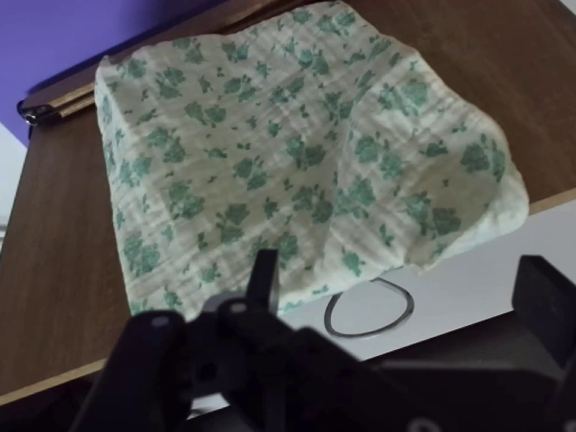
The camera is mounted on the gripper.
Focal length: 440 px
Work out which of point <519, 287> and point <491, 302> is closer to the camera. Point <519, 287> is closer.
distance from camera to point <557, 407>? Point <557, 407> sits about 7.1 centimeters away.
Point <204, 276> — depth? Looks like 22.7 centimeters.
